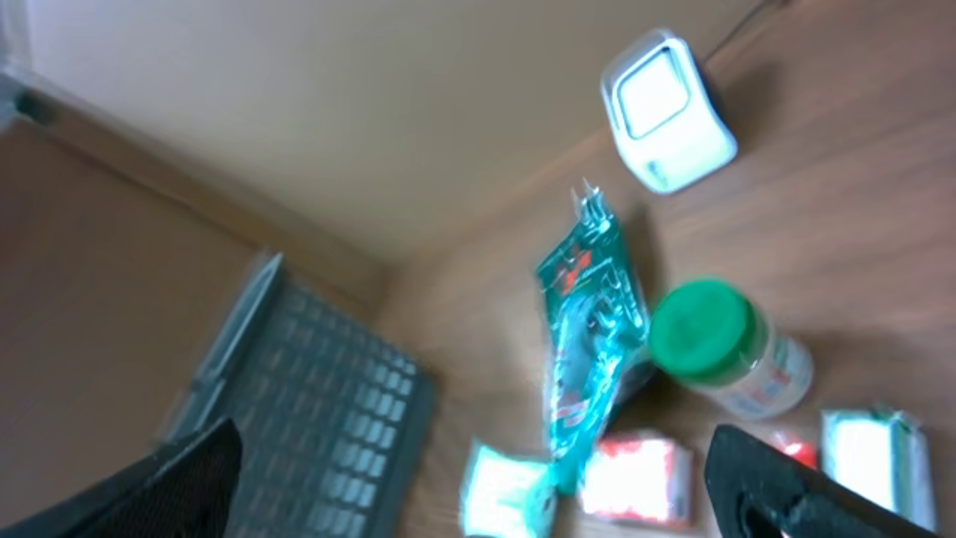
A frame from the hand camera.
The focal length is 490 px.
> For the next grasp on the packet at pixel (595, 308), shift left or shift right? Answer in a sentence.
From the hand's current position, the packet at pixel (595, 308) is to the right.
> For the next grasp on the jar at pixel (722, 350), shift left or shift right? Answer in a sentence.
From the hand's current position, the jar at pixel (722, 350) is to the right.
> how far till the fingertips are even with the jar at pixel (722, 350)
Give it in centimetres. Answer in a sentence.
The forward distance from the fingertips along the approach axis to the jar at pixel (722, 350) is 15.9 centimetres.
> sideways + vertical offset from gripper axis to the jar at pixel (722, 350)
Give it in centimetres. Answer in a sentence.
The in-plane displacement from the gripper axis to the jar at pixel (722, 350) amounts to 14.0 centimetres to the right and 8.6 centimetres down.
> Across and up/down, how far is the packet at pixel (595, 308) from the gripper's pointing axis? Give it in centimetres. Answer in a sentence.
The sideways and vertical offset from the gripper's axis to the packet at pixel (595, 308) is 11.4 centimetres to the right and 15.7 centimetres down.
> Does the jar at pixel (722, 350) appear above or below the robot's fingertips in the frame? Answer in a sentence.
In the frame, the jar at pixel (722, 350) is above the robot's fingertips.
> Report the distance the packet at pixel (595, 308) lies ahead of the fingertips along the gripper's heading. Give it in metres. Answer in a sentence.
Only counting the approach direction, the packet at pixel (595, 308) is forward of the fingertip plane by 0.334 metres.
